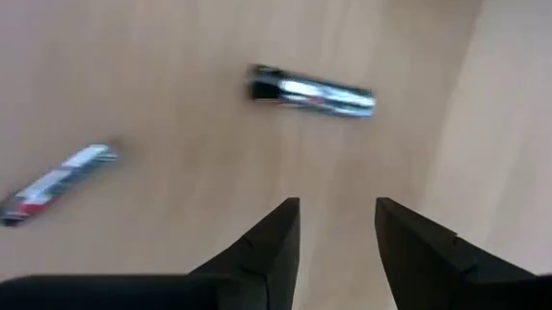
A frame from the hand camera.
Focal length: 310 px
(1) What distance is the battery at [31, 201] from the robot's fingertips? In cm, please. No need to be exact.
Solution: 11 cm
